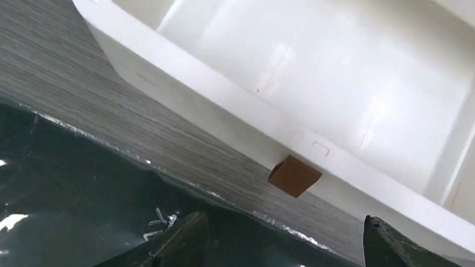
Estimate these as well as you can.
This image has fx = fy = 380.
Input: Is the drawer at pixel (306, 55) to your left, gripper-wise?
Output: No.
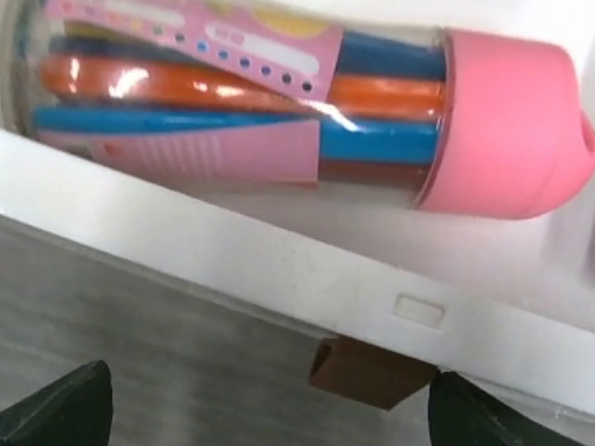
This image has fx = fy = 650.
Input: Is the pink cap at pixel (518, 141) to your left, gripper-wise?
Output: No.
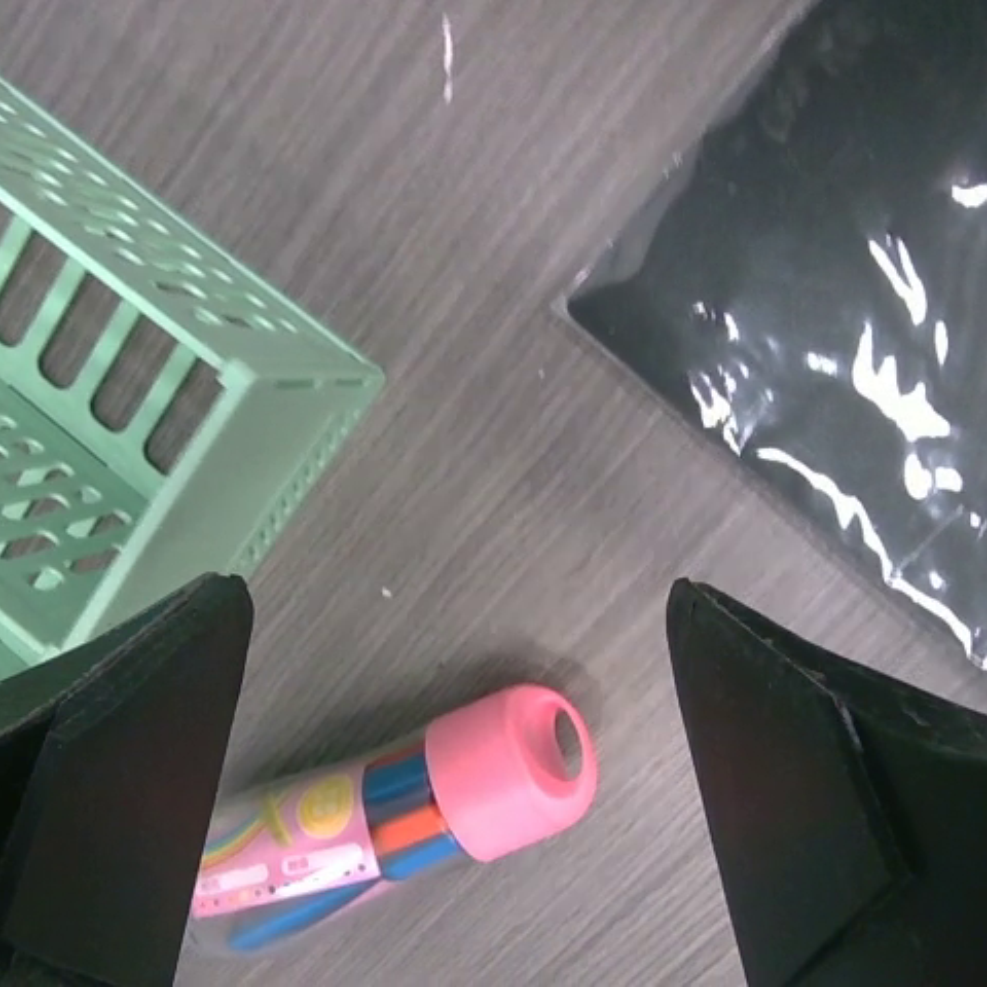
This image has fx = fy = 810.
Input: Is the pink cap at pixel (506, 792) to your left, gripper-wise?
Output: No.
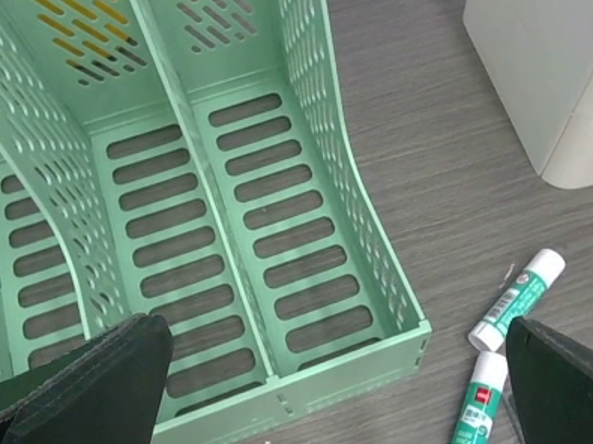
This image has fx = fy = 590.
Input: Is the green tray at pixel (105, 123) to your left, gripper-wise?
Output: Yes.
